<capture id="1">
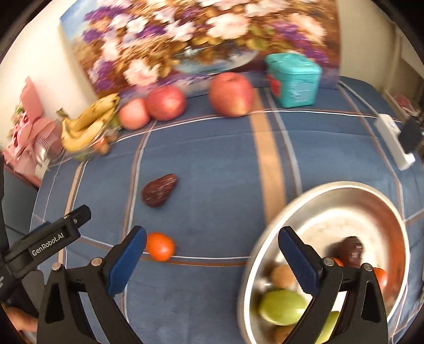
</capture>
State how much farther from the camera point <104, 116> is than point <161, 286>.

11.7 centimetres.

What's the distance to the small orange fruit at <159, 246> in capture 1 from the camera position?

16.5 centimetres.

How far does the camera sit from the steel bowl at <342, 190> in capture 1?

14.1 centimetres.

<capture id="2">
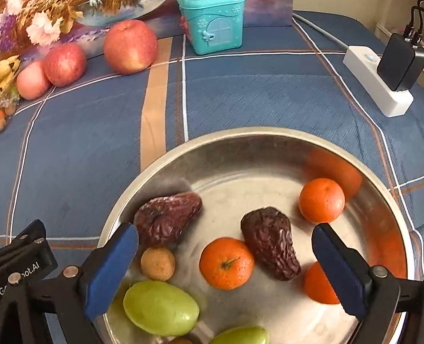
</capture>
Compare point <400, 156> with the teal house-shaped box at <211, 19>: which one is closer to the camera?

Point <400, 156>.

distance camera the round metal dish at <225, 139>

17.3 centimetres.

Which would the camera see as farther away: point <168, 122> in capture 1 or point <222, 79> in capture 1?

Point <168, 122> in capture 1.

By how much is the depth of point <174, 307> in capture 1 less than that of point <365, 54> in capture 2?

7.4 centimetres.

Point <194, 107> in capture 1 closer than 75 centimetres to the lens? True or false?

True.

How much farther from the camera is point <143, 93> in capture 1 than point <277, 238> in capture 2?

18.4 centimetres.

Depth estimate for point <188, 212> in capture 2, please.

16.2 centimetres.

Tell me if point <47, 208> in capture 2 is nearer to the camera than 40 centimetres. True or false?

True.

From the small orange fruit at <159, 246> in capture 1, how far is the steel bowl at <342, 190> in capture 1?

21.6 centimetres.

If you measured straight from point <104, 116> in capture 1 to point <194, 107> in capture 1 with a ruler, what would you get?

20.8 centimetres.

